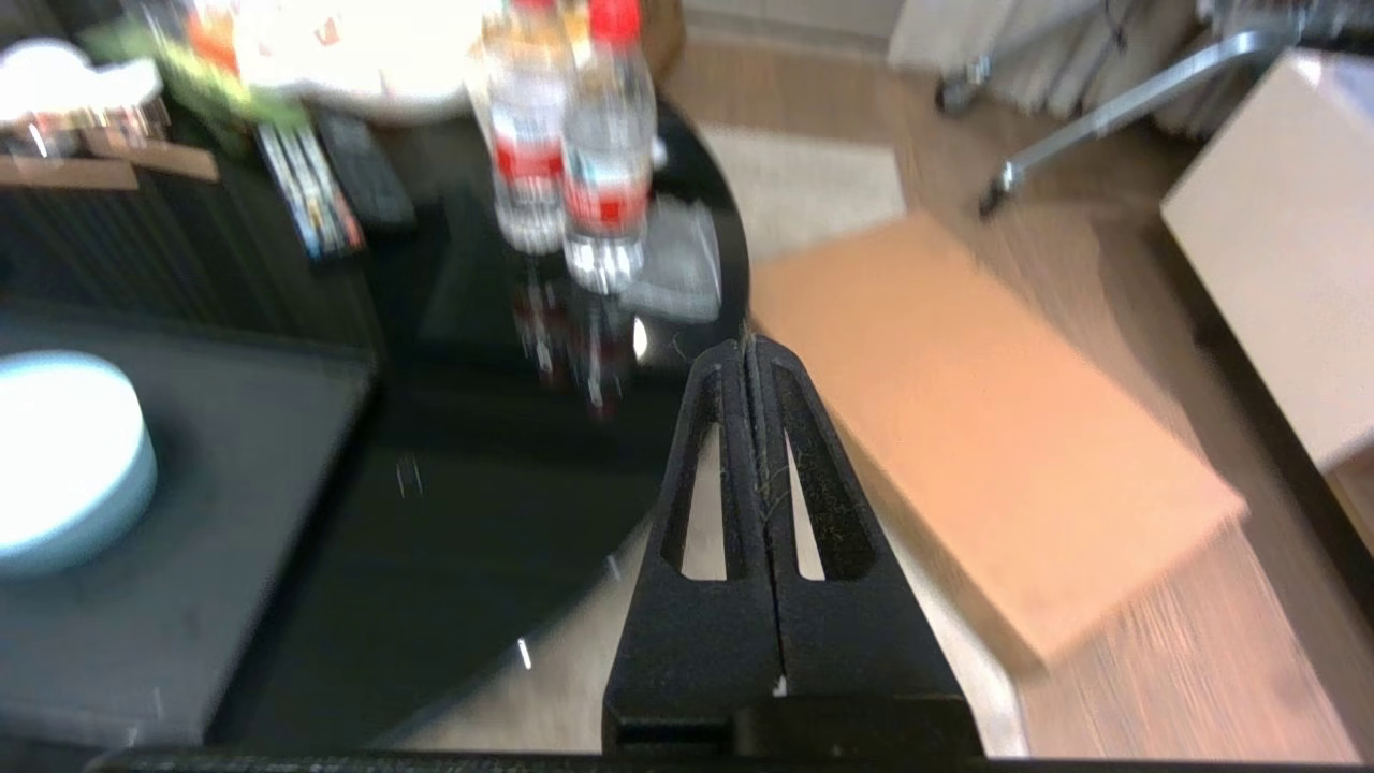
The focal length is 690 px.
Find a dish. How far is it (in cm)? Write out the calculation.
Location: (66, 472)
Edges: (78, 353), (78, 564)
Size in pixels = 564 - 353 = 211 px
True size ≈ 12.3 cm
Distance = focal length * true size / size in pixels = 690 * 12.3 / 211 = 40.2 cm
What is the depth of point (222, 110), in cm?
62.8
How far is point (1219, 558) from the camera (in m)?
0.971
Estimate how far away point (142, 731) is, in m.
0.332
